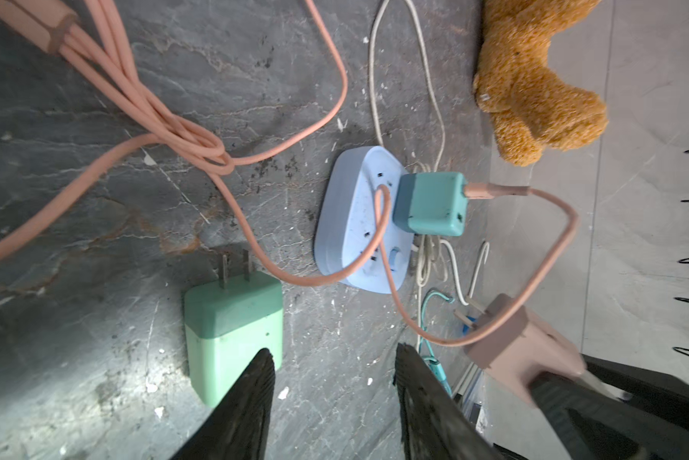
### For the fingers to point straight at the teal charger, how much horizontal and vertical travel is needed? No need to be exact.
0.07 metres to the right; 0.01 metres up

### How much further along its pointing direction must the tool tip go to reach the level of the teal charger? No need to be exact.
About 0.10 metres

